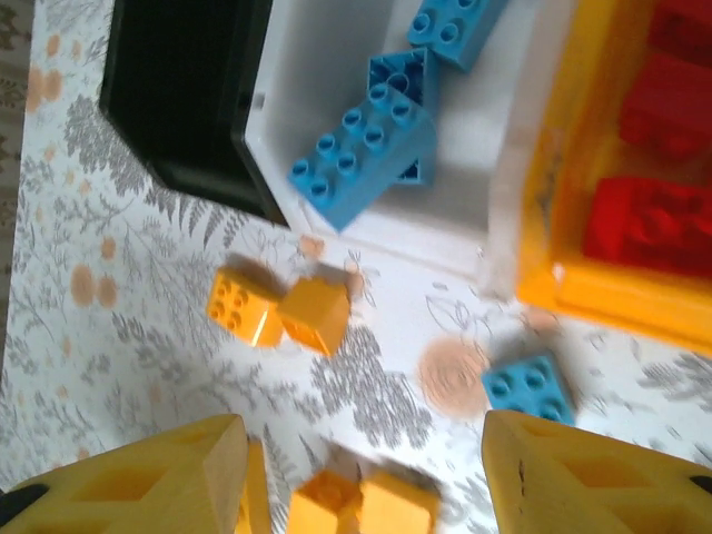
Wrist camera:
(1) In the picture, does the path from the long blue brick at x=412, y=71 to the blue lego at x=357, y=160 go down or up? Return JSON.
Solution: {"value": "down"}
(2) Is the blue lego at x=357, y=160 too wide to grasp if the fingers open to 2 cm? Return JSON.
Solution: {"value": true}
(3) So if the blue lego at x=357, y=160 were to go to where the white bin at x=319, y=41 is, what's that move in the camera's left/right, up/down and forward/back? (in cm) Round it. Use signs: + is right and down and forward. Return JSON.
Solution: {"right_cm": -2, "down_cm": -6, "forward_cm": 1}
